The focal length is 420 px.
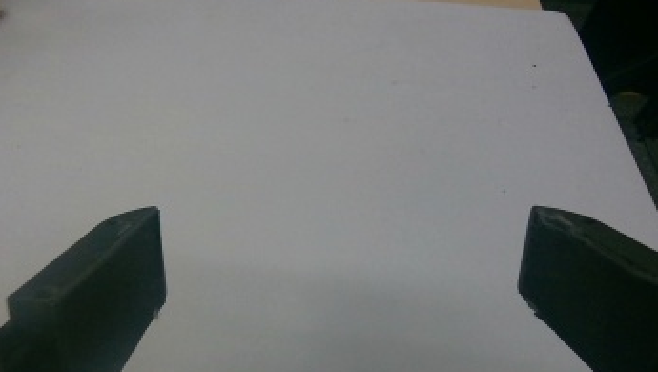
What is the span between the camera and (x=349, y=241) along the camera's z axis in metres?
0.204

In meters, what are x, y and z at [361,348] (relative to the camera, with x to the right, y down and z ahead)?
(0.013, 0.067, 0.169)

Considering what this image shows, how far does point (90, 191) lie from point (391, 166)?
6.68 inches

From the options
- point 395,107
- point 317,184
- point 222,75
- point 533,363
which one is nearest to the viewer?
point 533,363

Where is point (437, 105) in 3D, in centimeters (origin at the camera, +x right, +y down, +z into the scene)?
(6.9, -5.1, 27.3)

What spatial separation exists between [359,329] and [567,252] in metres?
0.109

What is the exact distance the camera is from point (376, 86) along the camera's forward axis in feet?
0.941

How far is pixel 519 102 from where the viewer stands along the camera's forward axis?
27.7 centimetres

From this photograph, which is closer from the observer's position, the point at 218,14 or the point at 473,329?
the point at 473,329

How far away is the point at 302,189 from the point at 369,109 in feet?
0.261

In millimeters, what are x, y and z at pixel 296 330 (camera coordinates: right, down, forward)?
(-14, 62, 173)

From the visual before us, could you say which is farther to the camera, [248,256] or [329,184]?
[329,184]

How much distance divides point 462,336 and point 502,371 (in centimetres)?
1.9

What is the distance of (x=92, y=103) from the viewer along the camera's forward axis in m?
0.276

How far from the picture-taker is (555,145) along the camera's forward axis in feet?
0.821

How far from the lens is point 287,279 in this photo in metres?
0.190

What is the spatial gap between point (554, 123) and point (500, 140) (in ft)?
0.129

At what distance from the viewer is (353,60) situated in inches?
12.16

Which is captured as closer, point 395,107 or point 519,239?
point 519,239

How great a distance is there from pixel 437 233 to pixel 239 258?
0.098 meters

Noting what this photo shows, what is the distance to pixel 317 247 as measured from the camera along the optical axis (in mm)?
201

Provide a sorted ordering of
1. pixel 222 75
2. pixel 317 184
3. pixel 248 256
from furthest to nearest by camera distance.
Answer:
pixel 222 75
pixel 317 184
pixel 248 256

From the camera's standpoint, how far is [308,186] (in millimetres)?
228
